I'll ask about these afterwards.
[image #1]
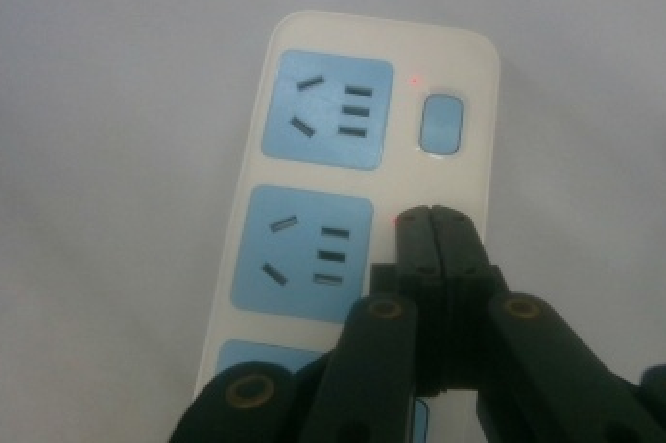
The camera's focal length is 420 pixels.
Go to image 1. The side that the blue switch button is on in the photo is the right.
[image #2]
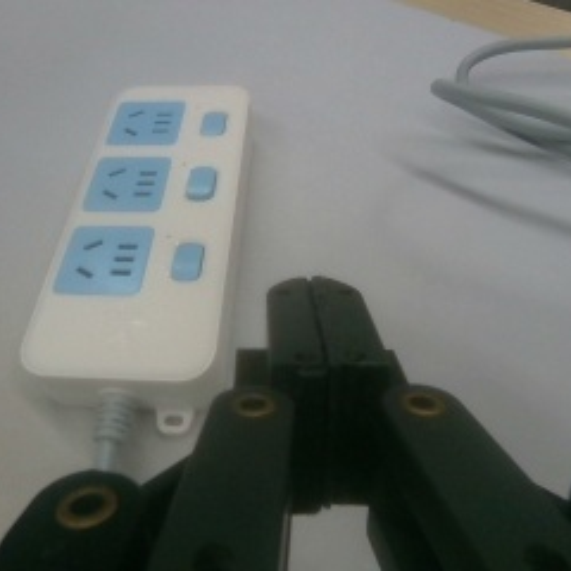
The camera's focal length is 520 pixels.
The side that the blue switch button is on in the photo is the left.
